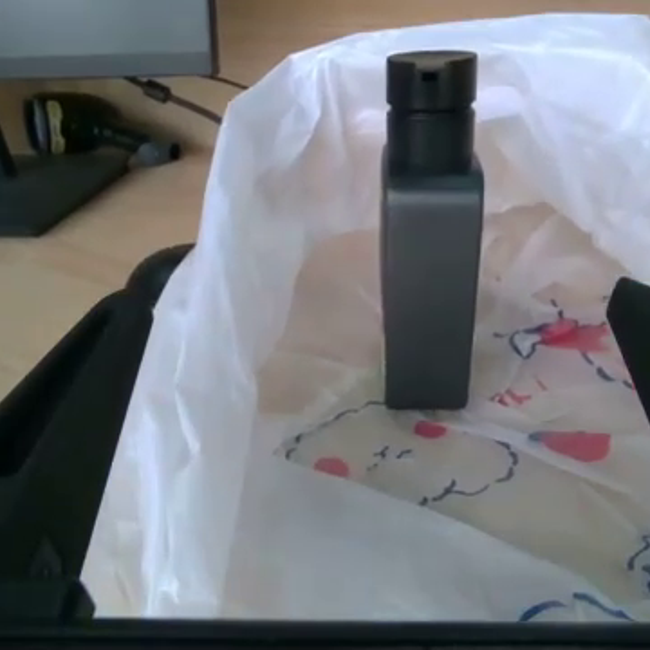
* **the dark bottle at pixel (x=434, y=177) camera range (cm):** 22.5
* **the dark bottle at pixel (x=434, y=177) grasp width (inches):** 1.5
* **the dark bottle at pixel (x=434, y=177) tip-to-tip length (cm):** 15.2
